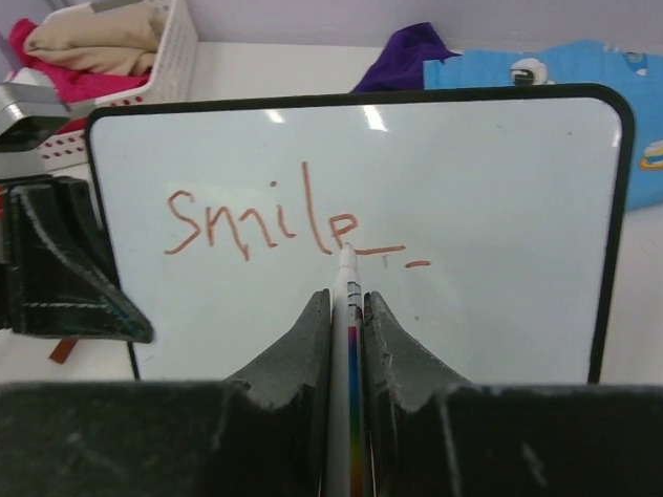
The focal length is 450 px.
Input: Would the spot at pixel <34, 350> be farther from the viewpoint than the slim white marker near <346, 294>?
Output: yes
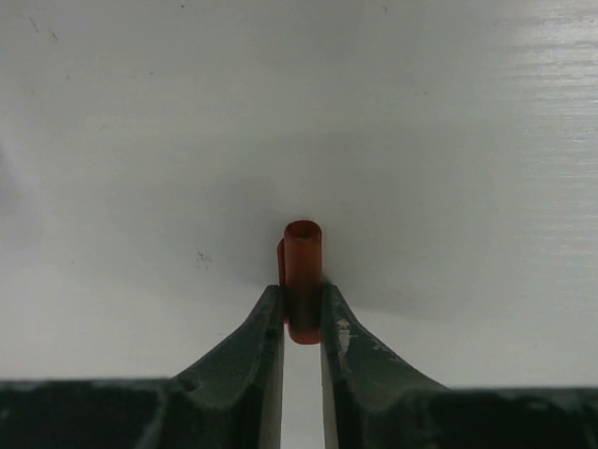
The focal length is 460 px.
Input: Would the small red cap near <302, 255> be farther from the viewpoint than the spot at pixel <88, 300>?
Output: no
